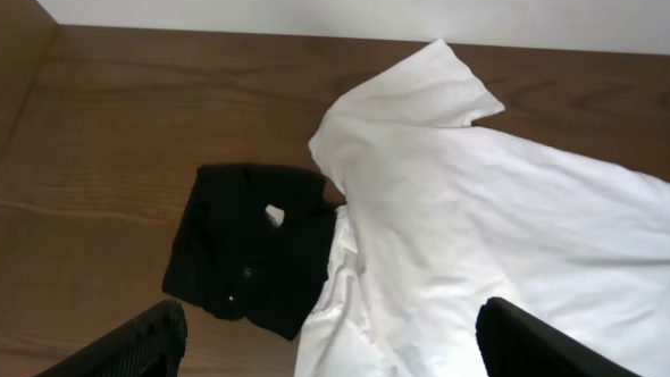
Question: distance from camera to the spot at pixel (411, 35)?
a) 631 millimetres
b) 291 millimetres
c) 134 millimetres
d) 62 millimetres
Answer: a

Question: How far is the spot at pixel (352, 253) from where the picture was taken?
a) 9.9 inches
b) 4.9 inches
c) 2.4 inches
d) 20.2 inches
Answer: d

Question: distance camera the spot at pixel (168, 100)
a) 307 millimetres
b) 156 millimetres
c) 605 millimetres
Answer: c

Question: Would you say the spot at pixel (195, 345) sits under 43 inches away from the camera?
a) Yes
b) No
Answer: a

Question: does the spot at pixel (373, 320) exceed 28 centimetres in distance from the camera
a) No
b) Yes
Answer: b

